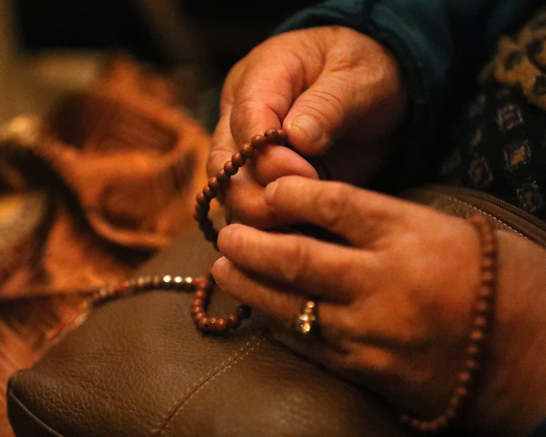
> Is the mala necklace at <244, 312> more remote from the camera than the wooden bead strand at <475, 330>?
yes
> Could you estimate how far the surface at <297, 358> is from the camera?
approximately 11.5 inches
> Which has more distance from the camera: the surface at <255, 329> or the surface at <489, 267>?
the surface at <255, 329>
> What depth does the camera see the surface at <350, 80> at?
approximately 13.0 inches
> How far from the mala necklace at <244, 312> is the wooden bead strand at <475, 330>?
approximately 4.3 inches
> Estimate, in the real 3D scene, the distance from the surface at <255, 329> to the surface at <297, 358>.
approximately 1.1 inches
